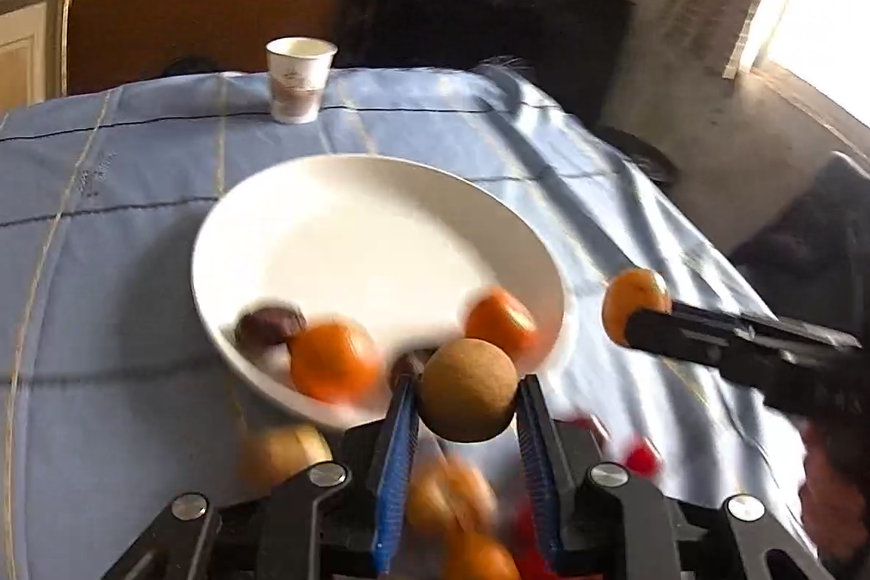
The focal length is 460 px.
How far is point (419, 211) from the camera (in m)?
0.387
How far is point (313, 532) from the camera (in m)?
0.064
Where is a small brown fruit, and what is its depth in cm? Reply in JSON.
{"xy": [470, 379], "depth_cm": 11.3}
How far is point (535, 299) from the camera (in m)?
0.331
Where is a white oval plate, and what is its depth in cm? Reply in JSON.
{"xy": [392, 246], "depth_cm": 35.2}
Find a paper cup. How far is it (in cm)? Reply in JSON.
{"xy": [297, 65], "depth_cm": 40.6}
